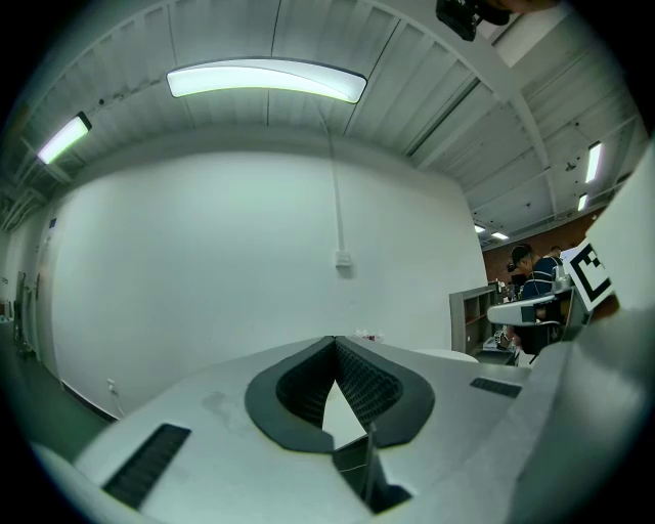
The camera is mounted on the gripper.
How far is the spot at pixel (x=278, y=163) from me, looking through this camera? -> Approx. 1.00 metres.
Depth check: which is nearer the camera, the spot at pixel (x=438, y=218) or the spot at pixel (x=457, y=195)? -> The spot at pixel (x=438, y=218).
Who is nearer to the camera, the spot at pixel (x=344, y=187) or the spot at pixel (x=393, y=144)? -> The spot at pixel (x=344, y=187).
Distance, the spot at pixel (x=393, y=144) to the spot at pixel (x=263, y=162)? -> Approx. 1.36 metres.
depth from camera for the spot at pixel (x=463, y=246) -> Approx. 1.37 metres.
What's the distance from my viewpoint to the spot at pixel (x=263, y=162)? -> Approx. 0.97 metres.
